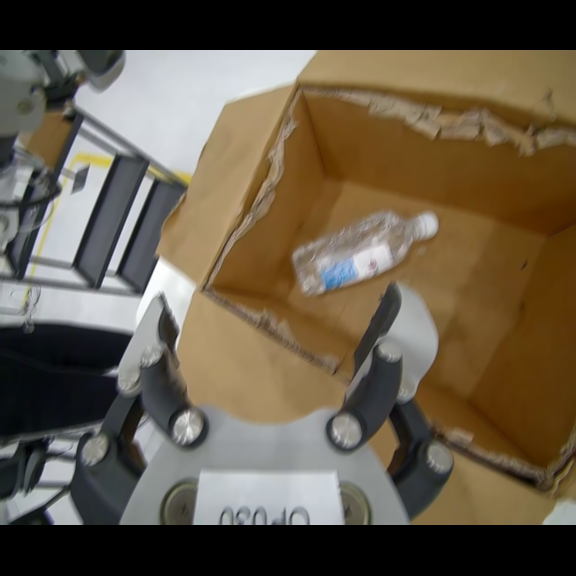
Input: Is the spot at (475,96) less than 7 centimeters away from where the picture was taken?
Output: No.
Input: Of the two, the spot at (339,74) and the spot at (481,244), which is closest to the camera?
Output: The spot at (339,74), I think.
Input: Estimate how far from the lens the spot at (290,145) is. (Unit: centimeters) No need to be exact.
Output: 24 centimeters.
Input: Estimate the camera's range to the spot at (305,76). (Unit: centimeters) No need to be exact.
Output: Around 20 centimeters.
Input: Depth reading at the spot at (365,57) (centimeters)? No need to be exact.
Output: Somewhere near 18 centimeters.
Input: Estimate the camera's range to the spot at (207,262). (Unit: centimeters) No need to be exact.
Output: The depth is 24 centimeters.
